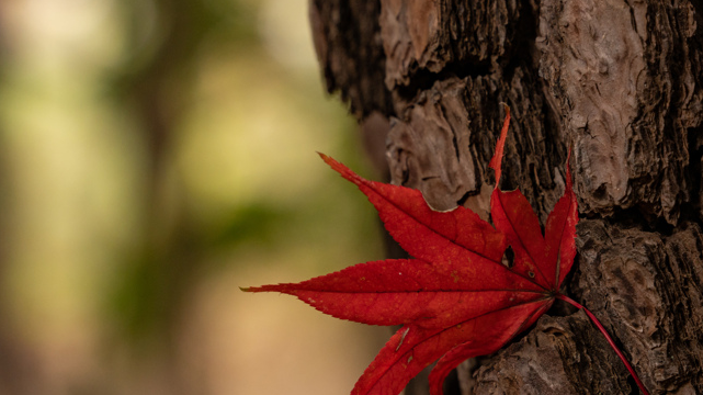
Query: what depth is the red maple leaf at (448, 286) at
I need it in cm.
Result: Approximately 19.8 cm.
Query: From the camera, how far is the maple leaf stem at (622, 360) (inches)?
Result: The depth is 7.7 in.
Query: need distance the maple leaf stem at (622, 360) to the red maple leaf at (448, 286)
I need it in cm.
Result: approx 3.8 cm
